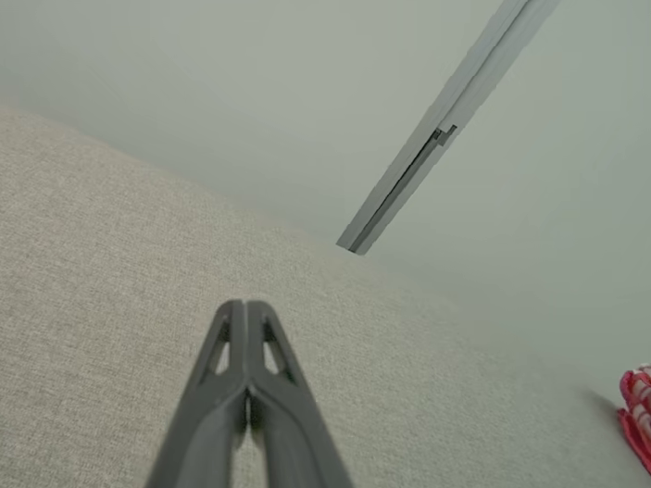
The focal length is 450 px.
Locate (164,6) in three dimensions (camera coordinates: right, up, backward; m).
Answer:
(-0.215, 0.317, -0.601)

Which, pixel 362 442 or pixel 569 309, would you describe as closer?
pixel 362 442

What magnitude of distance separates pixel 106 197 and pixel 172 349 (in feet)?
0.505

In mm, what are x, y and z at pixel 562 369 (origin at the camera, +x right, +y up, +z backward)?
(270, -145, -552)

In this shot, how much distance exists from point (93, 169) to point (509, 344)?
17.93 inches

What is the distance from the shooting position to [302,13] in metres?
0.640

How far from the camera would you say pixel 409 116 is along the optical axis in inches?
29.10

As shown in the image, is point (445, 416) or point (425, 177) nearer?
point (445, 416)

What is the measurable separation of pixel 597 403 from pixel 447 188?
0.413 meters

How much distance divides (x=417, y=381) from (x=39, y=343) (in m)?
0.255

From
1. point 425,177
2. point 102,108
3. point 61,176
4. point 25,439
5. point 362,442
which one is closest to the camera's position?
point 25,439

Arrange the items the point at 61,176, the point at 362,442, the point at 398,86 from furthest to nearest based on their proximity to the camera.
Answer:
the point at 398,86
the point at 61,176
the point at 362,442

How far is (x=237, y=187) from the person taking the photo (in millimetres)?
744

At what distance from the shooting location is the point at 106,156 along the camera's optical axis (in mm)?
394

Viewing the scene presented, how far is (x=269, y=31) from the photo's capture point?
2.111 ft

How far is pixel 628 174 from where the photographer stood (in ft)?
2.771

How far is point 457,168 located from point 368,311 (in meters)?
0.488

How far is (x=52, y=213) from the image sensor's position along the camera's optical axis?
27.6cm

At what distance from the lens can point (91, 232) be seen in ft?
0.919

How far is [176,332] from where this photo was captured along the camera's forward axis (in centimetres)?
24.8

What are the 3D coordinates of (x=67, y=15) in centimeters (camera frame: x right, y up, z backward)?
(-34.4, 30.9, -58.1)

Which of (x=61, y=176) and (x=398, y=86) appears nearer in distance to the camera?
(x=61, y=176)

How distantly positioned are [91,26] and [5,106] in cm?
27.8
